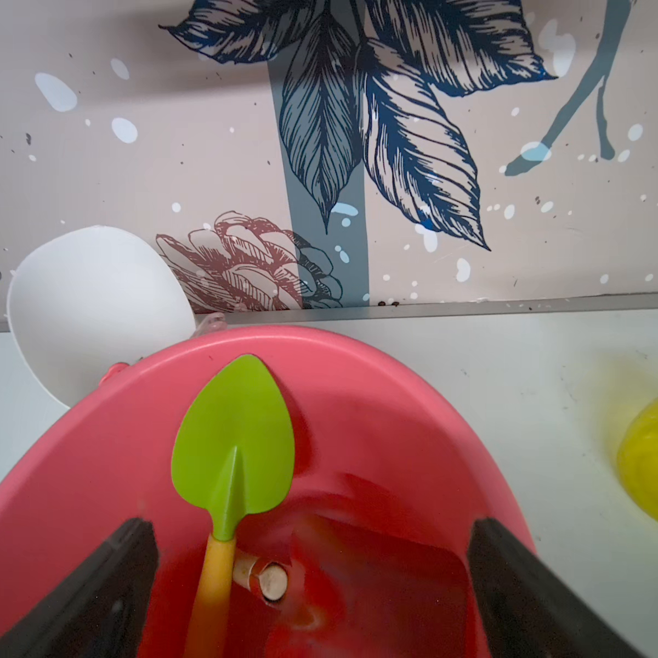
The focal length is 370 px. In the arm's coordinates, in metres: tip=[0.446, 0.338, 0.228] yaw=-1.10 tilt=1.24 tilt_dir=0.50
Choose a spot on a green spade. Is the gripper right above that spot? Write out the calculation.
Green spade: at (236, 440)
Where the gripper would land: (335, 611)
Offset right in the picture ≈ -0.056 m
Offset up in the picture ≈ 0.078 m
Picture right, in the arm's axes = (cos(yaw), sin(yaw)) = (cos(-1.10), sin(-1.10)) = (0.454, -0.891)
Picture up, in the arm's axes = (-sin(yaw), cos(yaw)) = (0.891, 0.454)
Move = offset right × picture right + offset up × picture up = -0.056 × (0.454, -0.891) + 0.078 × (0.891, 0.454) = (0.044, 0.085) m
Target = tip + move = (0.446, 0.338) + (0.044, 0.085) = (0.490, 0.423) m
Length of the move = √(0.044² + 0.085²) = 0.096 m
Lined up (within 0.02 m)? 0.096 ≥ 0.02, so no
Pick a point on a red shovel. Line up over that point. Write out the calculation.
Red shovel: at (377, 570)
Where the gripper would land: (335, 611)
Offset right in the picture ≈ 0.020 m
Offset up in the picture ≈ 0.012 m
Picture right, in the arm's axes = (cos(yaw), sin(yaw)) = (cos(-1.10), sin(-1.10)) = (0.454, -0.891)
Picture up, in the arm's axes = (-sin(yaw), cos(yaw)) = (0.891, 0.454)
Move = offset right × picture right + offset up × picture up = 0.020 × (0.454, -0.891) + 0.012 × (0.891, 0.454) = (0.020, -0.012) m
Target = tip + move = (0.446, 0.338) + (0.020, -0.012) = (0.466, 0.326) m
Length of the move = √(0.020² + (-0.012)²) = 0.023 m
Lined up to begin with (within 0.02 m)? 0.023 ≥ 0.02, so no
